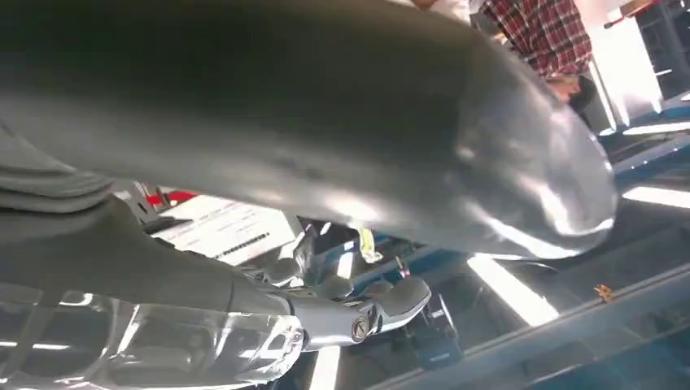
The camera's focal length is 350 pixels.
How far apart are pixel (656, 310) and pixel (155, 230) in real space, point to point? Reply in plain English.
Just about 2.86 m.
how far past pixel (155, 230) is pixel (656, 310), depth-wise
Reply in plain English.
Pixel (656, 310) is 0.94 m farther back.
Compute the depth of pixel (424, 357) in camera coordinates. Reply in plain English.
2.08 m, roughly.
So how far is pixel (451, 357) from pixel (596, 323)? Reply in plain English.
Around 1.01 m, point to point.
